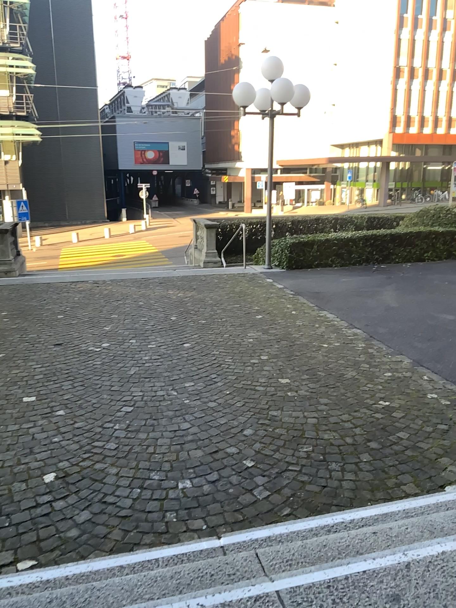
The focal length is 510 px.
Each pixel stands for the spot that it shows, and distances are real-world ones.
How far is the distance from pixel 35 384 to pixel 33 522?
2.08 m

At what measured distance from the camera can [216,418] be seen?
4176 millimetres

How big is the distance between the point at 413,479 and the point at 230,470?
1.20 m

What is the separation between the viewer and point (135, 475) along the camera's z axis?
3.37 meters

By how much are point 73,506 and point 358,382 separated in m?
2.90

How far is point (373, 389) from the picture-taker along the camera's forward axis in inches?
185

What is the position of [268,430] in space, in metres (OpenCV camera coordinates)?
(0.33, 1.05, 3.99)

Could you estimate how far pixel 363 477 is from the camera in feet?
11.0

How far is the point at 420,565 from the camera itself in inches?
79.3

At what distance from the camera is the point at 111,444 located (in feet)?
12.3

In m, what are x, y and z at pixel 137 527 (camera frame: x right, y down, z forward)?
(-0.51, 1.30, 2.86)

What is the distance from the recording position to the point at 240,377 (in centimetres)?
499

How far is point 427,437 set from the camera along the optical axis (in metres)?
3.83

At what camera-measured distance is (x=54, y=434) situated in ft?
12.6

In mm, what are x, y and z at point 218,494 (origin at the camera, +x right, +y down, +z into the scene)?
(-54, 1241, 3188)
